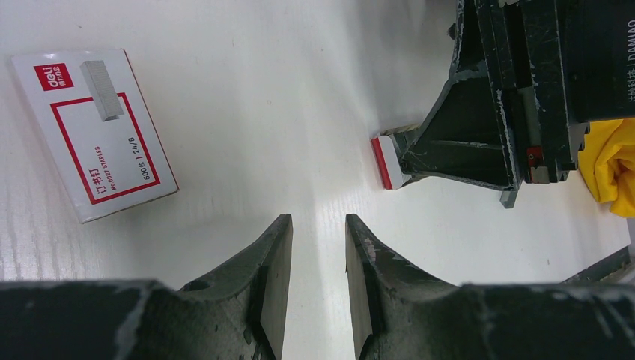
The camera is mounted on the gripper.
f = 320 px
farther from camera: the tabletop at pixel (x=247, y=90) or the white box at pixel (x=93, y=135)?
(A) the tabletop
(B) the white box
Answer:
A
